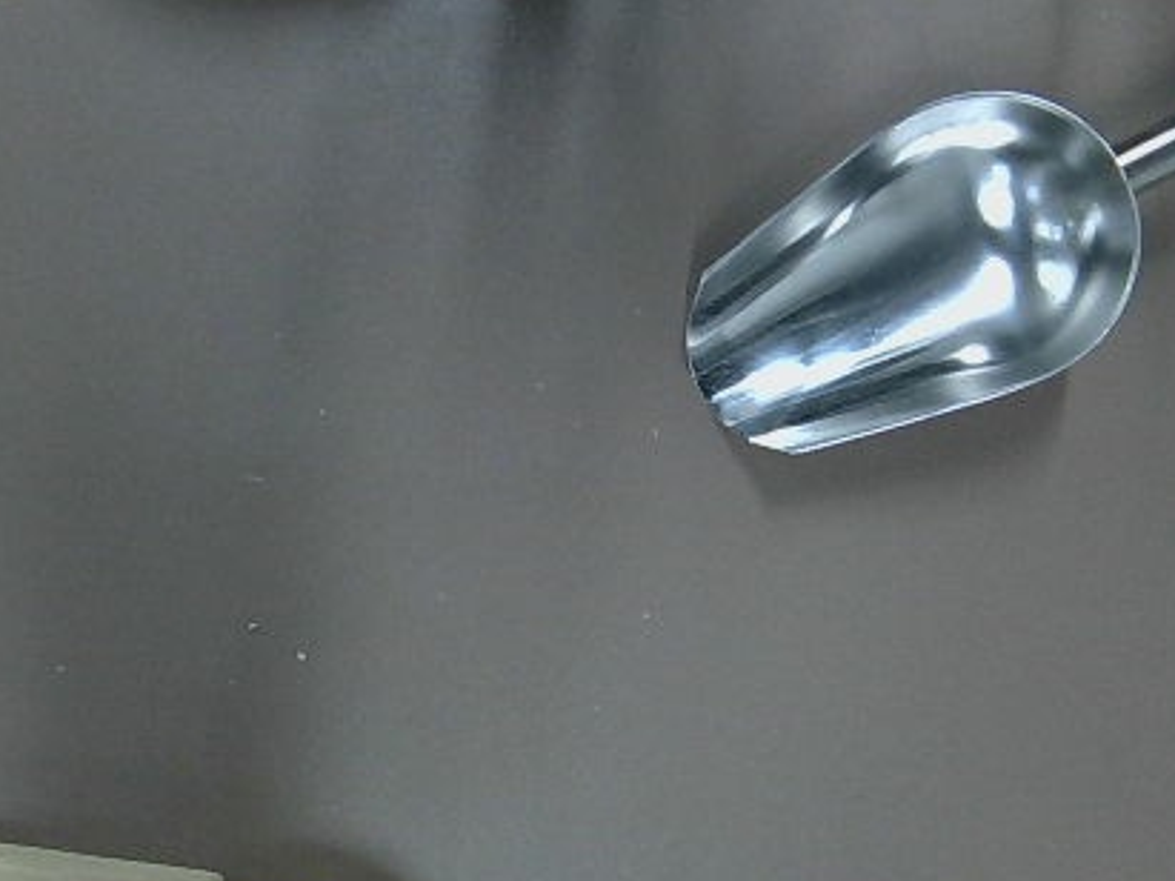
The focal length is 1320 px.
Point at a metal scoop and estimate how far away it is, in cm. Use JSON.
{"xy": [956, 264], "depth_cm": 44.1}
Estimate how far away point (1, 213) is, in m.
0.450
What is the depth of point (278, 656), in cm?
44.4
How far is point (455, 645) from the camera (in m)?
0.448
